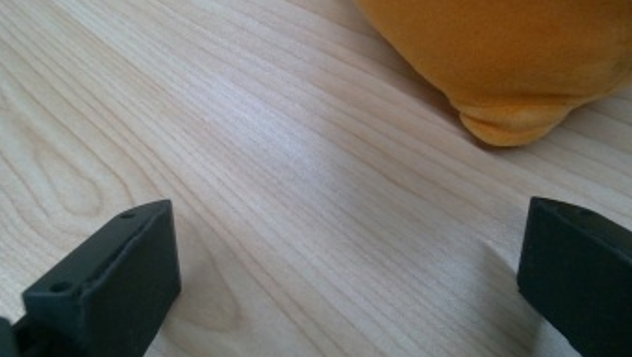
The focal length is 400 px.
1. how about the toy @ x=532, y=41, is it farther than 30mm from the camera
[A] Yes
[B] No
[A] Yes
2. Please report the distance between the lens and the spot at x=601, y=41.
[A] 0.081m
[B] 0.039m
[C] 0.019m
[A] 0.081m
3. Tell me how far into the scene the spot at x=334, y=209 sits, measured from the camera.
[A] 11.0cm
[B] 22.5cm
[A] 11.0cm
